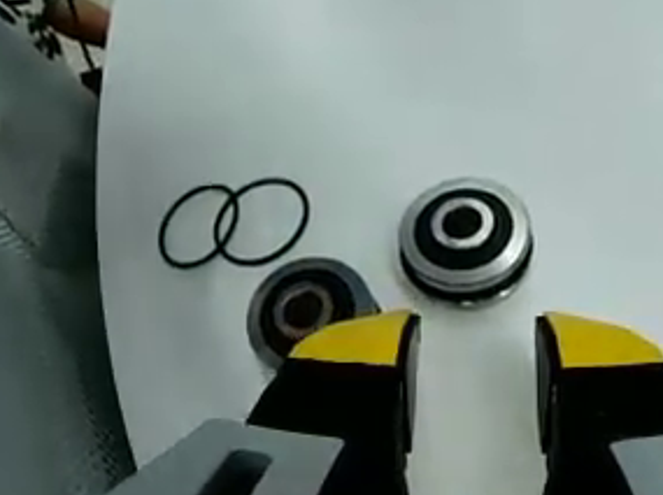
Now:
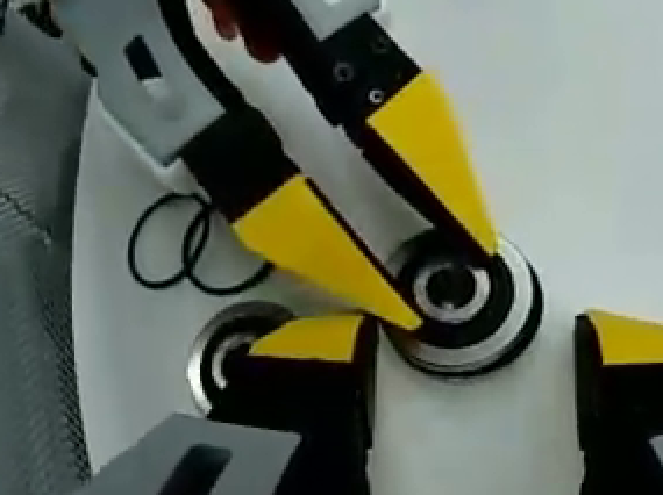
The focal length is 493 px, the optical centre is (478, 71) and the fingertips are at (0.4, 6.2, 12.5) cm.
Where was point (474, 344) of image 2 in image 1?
[481, 266]
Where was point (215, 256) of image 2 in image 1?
[246, 233]
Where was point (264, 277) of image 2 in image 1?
[296, 242]
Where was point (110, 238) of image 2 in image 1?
[140, 231]
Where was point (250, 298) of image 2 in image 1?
[287, 261]
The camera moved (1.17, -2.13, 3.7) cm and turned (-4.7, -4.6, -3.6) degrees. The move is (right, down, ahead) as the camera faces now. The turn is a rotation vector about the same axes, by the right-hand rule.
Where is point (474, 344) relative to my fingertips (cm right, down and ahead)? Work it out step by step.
In image 1: (481, 266)
Lens distortion: too large to triangulate
Estimated depth ≈ 10.7 cm
Right of the camera ≈ -0.1 cm
Down from the camera ≈ 6.7 cm
From the fingertips = (right, down, depth) − fingertips = (-0.1, 6.7, 10.7) − (0.4, 6.2, 12.5) = (-0.5, 0.5, -1.8) cm
If I closed now, would that point be between the fingertips? yes
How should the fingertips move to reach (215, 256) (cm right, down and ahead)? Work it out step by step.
In image 1: (246, 233)
Lens distortion: too large to triangulate
Estimated depth ≈ 14.9 cm
Right of the camera ≈ -9.4 cm
Down from the camera ≈ 6.6 cm
From the fingertips = (right, down, depth) − fingertips = (-9.4, 6.6, 14.9) − (0.4, 6.2, 12.5) = (-9.8, 0.4, 2.4) cm
If I closed now, would that point be between the fingertips? no
